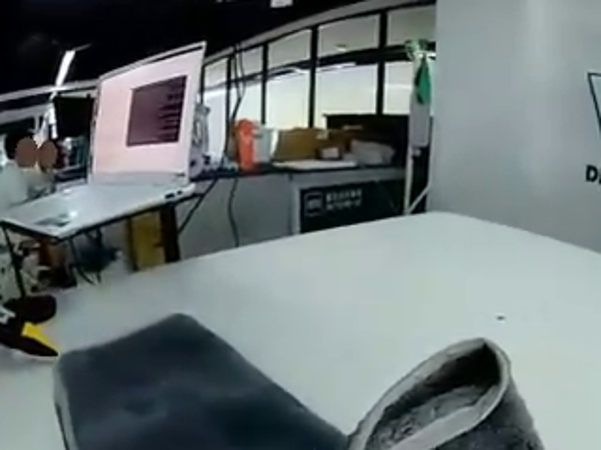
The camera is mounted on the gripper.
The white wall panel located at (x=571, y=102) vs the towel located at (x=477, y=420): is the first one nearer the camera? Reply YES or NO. NO
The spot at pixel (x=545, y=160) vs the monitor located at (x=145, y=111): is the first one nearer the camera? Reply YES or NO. NO
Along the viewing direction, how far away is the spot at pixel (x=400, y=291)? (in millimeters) 547 mm from the camera.
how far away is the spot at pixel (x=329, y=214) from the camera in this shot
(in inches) It's about 94.8 in away.
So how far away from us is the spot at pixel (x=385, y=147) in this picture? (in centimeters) 264.6 cm.
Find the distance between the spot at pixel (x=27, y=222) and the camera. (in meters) Estimated at 0.513 m.
